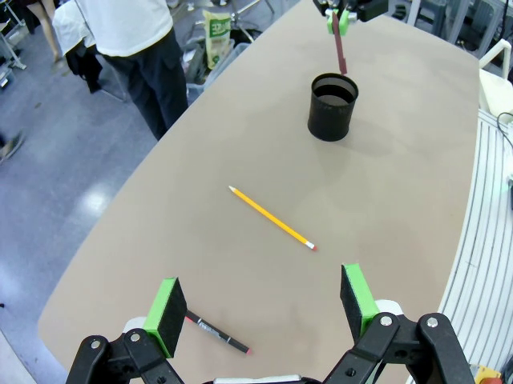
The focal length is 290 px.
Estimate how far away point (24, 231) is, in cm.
158.0
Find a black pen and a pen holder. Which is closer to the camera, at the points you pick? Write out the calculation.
Black pen: pixel (205, 326), depth ≈ 40.2 cm
Pen holder: pixel (333, 91), depth ≈ 50.5 cm
Depths: 40.2 < 50.5
Answer: black pen
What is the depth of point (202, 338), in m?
0.40
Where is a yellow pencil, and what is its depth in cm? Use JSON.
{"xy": [236, 191], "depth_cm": 50.1}
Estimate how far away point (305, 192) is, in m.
0.49
